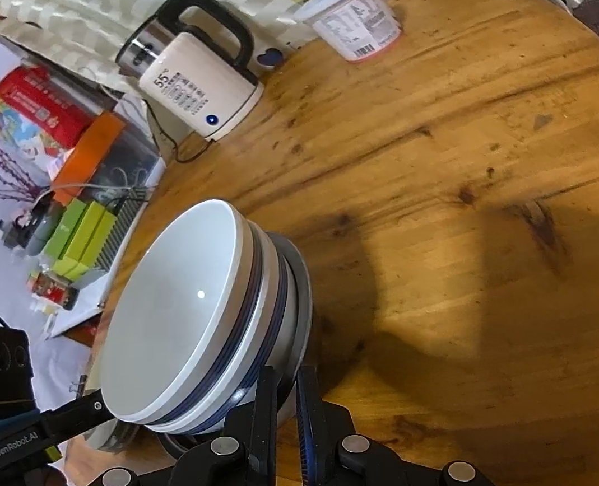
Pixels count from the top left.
Measured from the camera, the spot at pixel (556, 162) is 5.9 inches away.
Seen from the camera, the spot at pixel (377, 295) lies at a depth of 7.4 inches.
distance from the spot at pixel (439, 85) to the spot at pixel (472, 280) is roughly 7.2 inches
